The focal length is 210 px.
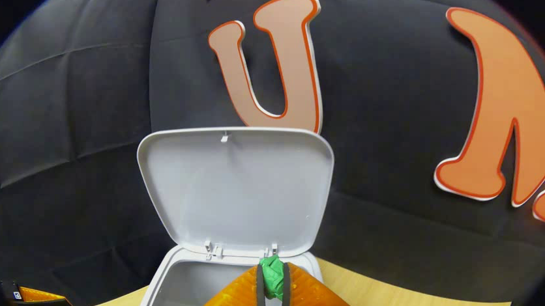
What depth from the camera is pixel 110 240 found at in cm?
54.1

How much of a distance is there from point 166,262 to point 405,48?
1.378 feet

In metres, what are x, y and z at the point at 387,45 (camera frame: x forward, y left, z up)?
(0.189, -0.132, 0.144)

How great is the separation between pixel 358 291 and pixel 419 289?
134 millimetres

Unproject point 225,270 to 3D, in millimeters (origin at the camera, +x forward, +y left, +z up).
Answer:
(242, 63, -179)

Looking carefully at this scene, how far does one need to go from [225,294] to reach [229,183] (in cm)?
11.7

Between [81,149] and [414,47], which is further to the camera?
[81,149]

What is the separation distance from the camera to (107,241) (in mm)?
529

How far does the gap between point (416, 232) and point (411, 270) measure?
4.06 inches

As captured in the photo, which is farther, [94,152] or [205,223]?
[94,152]

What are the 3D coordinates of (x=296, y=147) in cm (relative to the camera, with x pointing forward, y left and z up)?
(17.0, -1.9, 0.5)

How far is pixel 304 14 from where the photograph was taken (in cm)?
20.3

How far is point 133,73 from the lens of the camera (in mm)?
552

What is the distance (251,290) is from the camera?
0.091m

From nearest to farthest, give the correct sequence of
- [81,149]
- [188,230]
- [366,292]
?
[188,230] → [366,292] → [81,149]

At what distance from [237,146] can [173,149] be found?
0.059 m

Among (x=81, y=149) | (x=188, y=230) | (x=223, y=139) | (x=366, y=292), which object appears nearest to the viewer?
(x=223, y=139)

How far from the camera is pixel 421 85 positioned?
182 mm

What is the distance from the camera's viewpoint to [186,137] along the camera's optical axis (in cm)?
16.8

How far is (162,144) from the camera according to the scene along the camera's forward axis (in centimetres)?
17.1

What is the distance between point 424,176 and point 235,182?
22.3 cm

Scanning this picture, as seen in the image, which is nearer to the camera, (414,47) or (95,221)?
(414,47)

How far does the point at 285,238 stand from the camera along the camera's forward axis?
229 mm
